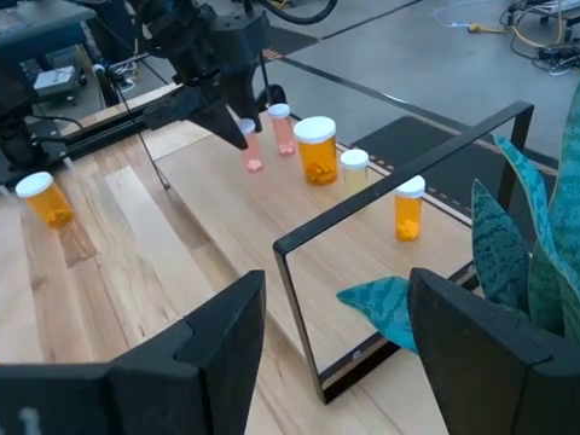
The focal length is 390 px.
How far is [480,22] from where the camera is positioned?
3281 mm

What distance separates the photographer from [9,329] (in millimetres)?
431

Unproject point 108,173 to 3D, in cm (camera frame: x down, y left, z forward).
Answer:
(-7.2, 29.9, 65.2)

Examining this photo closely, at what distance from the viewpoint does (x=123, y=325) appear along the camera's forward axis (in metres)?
0.407

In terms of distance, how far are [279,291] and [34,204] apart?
15.13 inches

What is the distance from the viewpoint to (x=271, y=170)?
0.489 m

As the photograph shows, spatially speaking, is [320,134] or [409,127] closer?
[320,134]

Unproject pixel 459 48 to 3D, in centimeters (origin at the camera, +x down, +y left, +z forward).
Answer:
(-128.4, -129.4, 293.5)

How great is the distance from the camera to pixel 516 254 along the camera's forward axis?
19.2 centimetres

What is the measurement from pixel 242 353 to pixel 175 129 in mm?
706

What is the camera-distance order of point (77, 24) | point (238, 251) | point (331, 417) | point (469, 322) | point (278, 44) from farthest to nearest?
1. point (278, 44)
2. point (77, 24)
3. point (238, 251)
4. point (331, 417)
5. point (469, 322)

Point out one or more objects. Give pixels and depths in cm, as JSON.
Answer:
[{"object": "large orange bottle", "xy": [315, 152], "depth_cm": 41.9}, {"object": "shelf", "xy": [272, 207], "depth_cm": 43.6}]

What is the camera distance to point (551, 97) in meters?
2.209

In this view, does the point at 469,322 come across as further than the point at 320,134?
No

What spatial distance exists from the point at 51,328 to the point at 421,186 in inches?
15.87

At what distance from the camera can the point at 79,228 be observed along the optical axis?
549mm

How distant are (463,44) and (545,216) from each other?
3.396m

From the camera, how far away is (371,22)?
148.27 inches
